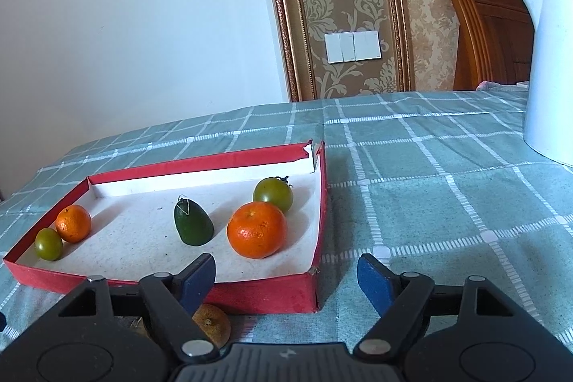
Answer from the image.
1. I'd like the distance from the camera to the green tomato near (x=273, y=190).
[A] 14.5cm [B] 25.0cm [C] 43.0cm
B
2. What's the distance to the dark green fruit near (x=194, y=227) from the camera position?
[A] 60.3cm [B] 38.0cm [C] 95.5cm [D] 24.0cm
D
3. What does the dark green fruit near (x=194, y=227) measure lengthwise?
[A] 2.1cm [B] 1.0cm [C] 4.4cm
C
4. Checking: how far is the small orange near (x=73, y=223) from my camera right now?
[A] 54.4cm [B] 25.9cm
B
